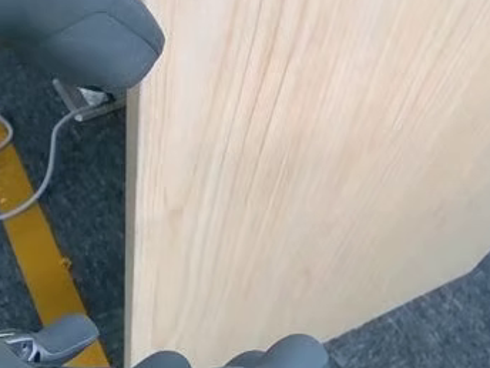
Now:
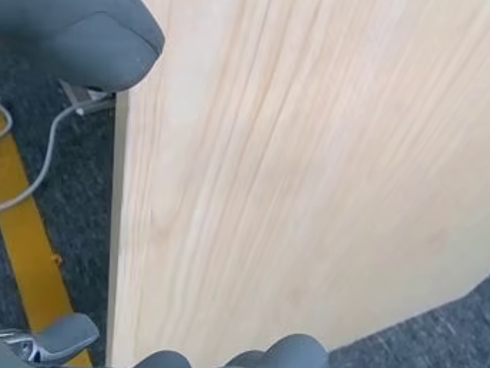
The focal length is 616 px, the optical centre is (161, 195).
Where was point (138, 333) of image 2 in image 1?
[156, 317]
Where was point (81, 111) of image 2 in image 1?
[80, 118]
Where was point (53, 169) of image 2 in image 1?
[56, 175]
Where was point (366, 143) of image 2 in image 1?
[365, 113]
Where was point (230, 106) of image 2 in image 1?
[234, 78]
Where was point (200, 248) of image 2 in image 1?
[212, 226]
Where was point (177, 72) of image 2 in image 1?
[184, 45]
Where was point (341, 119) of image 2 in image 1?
[339, 89]
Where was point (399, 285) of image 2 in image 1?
[405, 262]
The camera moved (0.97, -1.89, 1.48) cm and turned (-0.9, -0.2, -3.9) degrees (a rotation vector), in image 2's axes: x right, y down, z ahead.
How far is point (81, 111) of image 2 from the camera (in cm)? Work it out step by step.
Same point in image 1: (80, 118)
Lens distortion: small
Without the rotation = (80, 118) rotated by (0.9, 0.2, 3.9) degrees = (88, 103)
Disparity in y = 103 − 111 = -8 px, too small to triangulate
Depth ≈ 104.6 cm
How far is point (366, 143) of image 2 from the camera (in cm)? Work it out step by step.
Same point in image 1: (365, 113)
Lens distortion: small
Without the rotation = (365, 113) rotated by (0.9, 0.2, 3.9) degrees = (373, 117)
Disparity in y = 117 − 143 = -26 px
Pixels from centre = 117 − 195 = -78 px
Depth = (focal length × move down − pixels from centre × move ahead) / disparity = (616 × (-1.89) − (-78) × 1.48) / (-26) = (-1164.24 − (-115.44)) / (-26) = -1048.8 / (-26) = 40.3 cm
